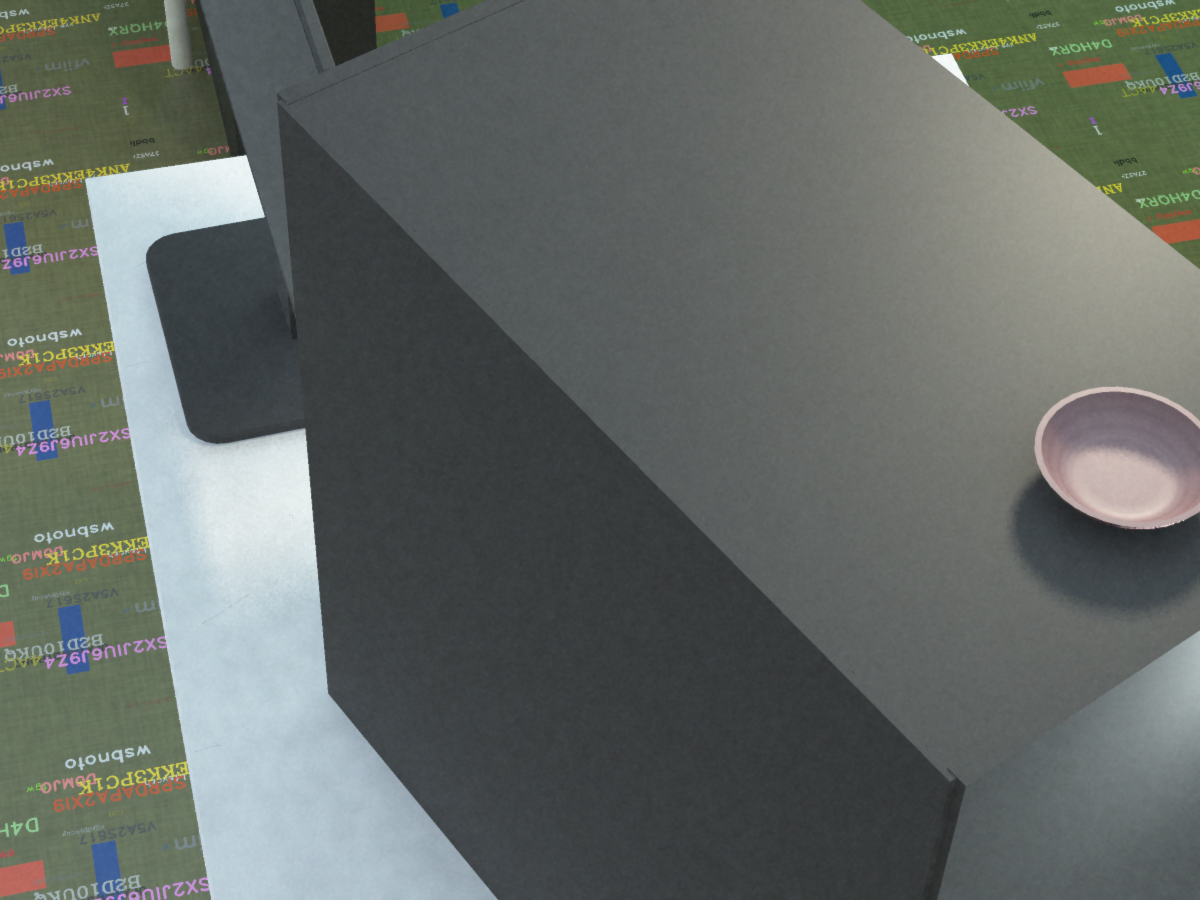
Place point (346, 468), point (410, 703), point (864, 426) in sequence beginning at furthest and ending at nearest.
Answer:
point (410, 703)
point (346, 468)
point (864, 426)

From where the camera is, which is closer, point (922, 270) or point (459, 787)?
point (922, 270)

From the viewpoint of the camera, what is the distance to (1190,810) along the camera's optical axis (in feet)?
4.025

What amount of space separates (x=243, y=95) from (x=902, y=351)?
0.734m

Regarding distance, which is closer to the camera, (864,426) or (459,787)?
(864,426)

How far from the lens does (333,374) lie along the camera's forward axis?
1.386 m

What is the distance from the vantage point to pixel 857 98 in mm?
1292

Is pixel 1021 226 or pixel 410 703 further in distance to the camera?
pixel 410 703

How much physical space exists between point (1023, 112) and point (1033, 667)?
2.383 meters

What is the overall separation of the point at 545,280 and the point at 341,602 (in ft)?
1.382

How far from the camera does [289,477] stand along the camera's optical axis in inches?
70.41

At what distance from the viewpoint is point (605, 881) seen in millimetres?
1392

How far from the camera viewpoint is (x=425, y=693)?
150.1 centimetres

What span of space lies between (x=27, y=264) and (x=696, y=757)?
2062 millimetres

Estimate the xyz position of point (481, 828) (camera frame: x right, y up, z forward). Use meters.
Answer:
(-0.073, -0.232, 1.528)

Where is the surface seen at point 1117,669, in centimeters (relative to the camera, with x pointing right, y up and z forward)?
(21.9, -9.3, 105.3)

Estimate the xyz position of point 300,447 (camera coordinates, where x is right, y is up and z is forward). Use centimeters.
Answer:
(-21.7, 0.2, 180.8)

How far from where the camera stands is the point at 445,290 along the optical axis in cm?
120.8

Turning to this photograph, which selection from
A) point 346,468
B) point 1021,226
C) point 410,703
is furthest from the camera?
point 410,703

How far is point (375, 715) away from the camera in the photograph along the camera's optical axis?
1.601m

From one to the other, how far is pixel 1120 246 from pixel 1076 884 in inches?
12.24

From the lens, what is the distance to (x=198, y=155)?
3.233 meters

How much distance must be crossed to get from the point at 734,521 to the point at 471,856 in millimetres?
537
